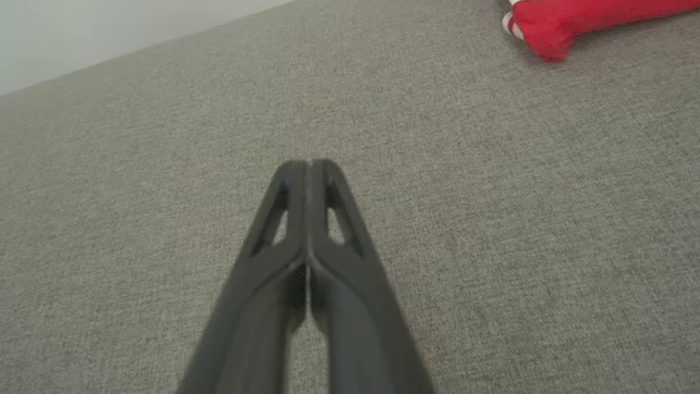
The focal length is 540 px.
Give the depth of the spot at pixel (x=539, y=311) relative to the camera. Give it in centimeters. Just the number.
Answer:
16.7
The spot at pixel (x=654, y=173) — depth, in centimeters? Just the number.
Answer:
18.9
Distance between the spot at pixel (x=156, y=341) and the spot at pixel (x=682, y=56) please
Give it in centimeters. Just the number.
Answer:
23.6
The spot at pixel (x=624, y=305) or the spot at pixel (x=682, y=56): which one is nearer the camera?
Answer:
spot at pixel (x=624, y=305)
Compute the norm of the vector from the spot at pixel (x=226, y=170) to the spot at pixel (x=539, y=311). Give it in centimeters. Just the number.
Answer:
14.6
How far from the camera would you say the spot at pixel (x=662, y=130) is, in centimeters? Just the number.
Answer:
20.1
